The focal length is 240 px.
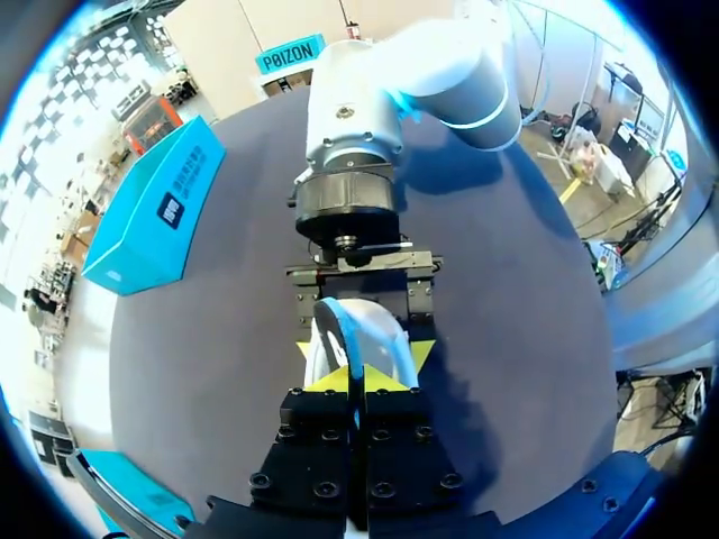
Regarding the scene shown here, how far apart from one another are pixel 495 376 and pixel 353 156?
0.825ft

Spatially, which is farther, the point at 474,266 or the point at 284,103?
the point at 284,103

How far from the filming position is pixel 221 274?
0.317 m

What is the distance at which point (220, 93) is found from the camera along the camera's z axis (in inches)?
60.09

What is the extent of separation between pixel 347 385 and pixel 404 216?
0.805 ft

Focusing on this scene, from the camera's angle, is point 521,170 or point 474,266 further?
point 521,170

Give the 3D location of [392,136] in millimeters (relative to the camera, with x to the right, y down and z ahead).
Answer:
(30, -120, 180)

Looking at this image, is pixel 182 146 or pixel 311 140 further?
pixel 182 146

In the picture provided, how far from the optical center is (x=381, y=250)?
18.2 centimetres

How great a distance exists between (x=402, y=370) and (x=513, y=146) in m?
0.435

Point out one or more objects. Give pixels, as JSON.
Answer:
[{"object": "thin blue foam insole", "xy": [351, 330]}]

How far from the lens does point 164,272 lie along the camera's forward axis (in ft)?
1.010

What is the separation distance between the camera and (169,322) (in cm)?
30.4

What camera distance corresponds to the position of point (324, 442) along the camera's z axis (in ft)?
0.208

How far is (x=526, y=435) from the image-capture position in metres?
0.161

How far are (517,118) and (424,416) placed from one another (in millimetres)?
298

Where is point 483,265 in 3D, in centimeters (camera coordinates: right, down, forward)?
(14.6, -1.1, 24.9)

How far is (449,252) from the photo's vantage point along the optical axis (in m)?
0.264
